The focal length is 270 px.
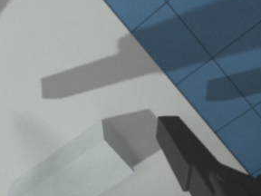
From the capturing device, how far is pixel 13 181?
0.514 feet

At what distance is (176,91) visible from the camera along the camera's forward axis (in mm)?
148

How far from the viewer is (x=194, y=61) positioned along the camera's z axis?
0.469 ft

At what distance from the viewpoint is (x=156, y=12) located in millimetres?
129

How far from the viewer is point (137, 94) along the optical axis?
0.476ft

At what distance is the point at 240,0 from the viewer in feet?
0.437

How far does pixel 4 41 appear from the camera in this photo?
121 millimetres

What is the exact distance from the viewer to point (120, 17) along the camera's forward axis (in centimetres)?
12.7

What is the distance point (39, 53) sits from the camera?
12.7 cm
